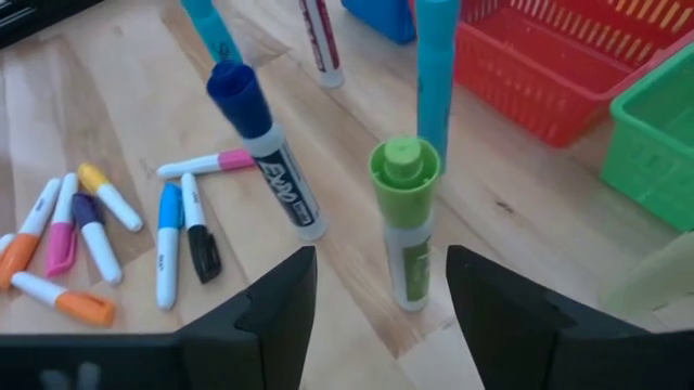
the green-capped white-barrelled marker @ (402, 223) offset from gripper (L/R)	right by 0.5 centimeters
Hand cam up/down from the tool axis for the green-capped white-barrelled marker @ (402, 223)	up
